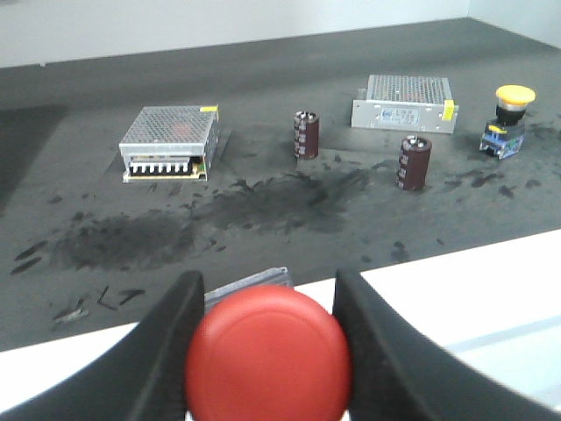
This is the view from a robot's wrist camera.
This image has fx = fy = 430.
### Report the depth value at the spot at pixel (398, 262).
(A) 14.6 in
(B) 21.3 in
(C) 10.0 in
(A) 14.6 in

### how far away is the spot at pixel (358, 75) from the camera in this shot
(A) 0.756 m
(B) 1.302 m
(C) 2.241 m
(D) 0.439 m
(A) 0.756 m

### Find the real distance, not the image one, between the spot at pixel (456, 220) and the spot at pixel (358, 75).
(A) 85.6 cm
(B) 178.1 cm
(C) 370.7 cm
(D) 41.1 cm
(D) 41.1 cm

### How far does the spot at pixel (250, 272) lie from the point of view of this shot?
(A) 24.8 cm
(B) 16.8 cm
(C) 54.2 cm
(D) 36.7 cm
(D) 36.7 cm

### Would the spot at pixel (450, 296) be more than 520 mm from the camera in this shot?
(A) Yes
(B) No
(B) No

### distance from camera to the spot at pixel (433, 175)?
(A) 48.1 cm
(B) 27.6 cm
(A) 48.1 cm

